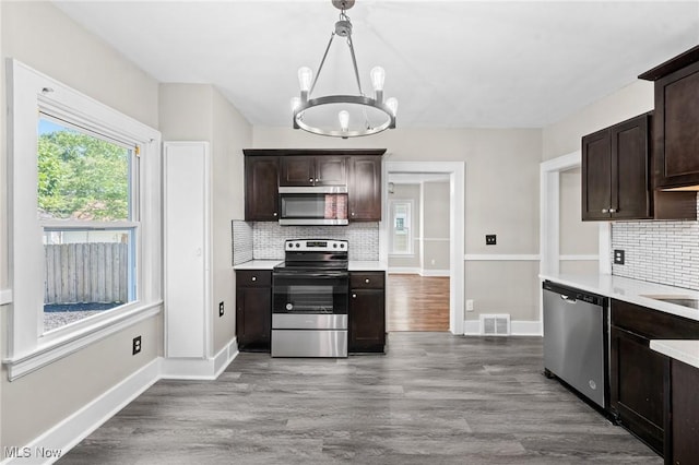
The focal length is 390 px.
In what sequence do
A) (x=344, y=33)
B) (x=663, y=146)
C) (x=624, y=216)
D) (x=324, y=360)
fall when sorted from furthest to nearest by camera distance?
(x=324, y=360)
(x=624, y=216)
(x=663, y=146)
(x=344, y=33)

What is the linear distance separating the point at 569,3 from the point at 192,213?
293cm

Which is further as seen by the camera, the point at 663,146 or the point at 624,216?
the point at 624,216

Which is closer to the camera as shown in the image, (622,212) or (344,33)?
(344,33)

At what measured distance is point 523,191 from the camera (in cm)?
463

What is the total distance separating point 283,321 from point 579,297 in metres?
2.57

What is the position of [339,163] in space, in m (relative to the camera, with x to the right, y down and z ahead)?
(-0.11, -0.76, 4.25)

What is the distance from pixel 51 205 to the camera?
219cm

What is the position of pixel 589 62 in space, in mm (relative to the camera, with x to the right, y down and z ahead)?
(1732, -1227, 2793)

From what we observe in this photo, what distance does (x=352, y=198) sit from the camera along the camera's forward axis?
429 centimetres

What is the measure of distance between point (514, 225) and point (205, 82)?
3.67 m

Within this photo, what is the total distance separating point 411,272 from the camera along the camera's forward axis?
982cm

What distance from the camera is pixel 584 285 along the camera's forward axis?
276cm

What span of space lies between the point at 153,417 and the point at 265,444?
2.86 ft

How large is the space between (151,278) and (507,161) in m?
4.00

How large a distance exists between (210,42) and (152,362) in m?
2.49

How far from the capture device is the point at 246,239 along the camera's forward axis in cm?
441

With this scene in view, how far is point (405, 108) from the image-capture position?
3887 millimetres

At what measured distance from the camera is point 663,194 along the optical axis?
2562 mm

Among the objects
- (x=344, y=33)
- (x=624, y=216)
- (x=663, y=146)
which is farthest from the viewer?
(x=624, y=216)

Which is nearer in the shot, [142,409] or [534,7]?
[534,7]

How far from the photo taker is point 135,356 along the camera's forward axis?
293 centimetres

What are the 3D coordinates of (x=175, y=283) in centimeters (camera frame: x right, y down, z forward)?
(-146, 42, 323)
